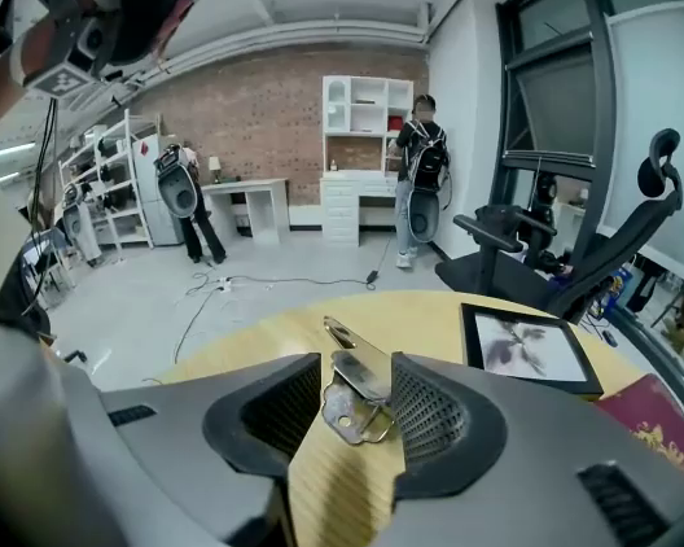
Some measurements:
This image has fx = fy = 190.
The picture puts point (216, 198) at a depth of 2.16 metres.
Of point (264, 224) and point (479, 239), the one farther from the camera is point (264, 224).
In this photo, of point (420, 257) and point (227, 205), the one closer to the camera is point (420, 257).
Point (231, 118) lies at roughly 1.96 metres from the camera.
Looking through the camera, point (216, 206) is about 2.19 metres away.
